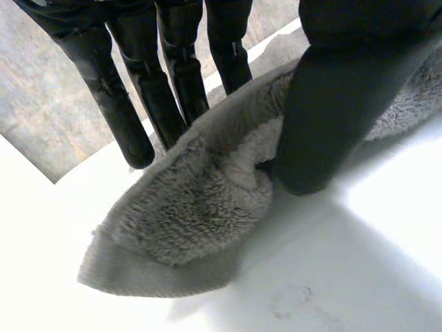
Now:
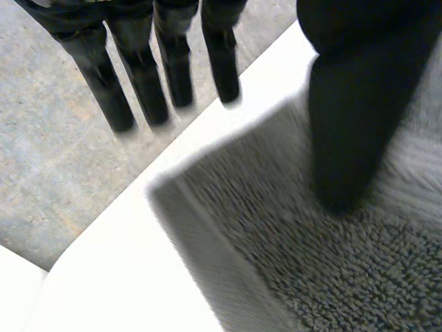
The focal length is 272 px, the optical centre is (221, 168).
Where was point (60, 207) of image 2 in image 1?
[72, 135]
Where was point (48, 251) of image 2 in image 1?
[57, 168]
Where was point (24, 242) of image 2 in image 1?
[39, 157]
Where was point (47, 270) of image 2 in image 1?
[54, 183]
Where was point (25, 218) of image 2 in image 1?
[43, 137]
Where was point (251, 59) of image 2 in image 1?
[256, 41]
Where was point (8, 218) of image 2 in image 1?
[30, 134]
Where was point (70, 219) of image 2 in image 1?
[78, 147]
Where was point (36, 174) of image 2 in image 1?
[57, 104]
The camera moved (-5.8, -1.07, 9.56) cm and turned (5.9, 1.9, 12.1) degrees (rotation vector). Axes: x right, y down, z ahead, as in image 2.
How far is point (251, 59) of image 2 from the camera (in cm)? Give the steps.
In image 1: (256, 41)
Lens distortion: small
Without the rotation = (256, 41) rotated by (-5.9, -1.9, -12.1) degrees = (222, 70)
Parallax in x = 222 - 251 = -29 px
Pixels from centre = 222 - 221 = 1 px
Depth = (focal length × move right - pixels from centre × move ahead) / parallax = (272 × (-5.8) - 1 × 9.56) / (-29) = (-1577.6 - 9.56) / (-29) = -1587.16 / (-29) = 54.7 cm
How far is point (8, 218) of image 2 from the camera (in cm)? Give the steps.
In image 1: (30, 134)
Lens distortion: small
Without the rotation = (30, 134) rotated by (-5.9, -1.9, -12.1) degrees = (16, 204)
Parallax in y = 204 - 218 = -14 px
Pixels from centre = 204 - 168 = 36 px
Depth = (focal length × move down - pixels from centre × move ahead) / parallax = (272 × (-1.07) - 36 × 9.56) / (-14) = (-291.04 - 344.16) / (-14) = -635.2 / (-14) = 45.4 cm
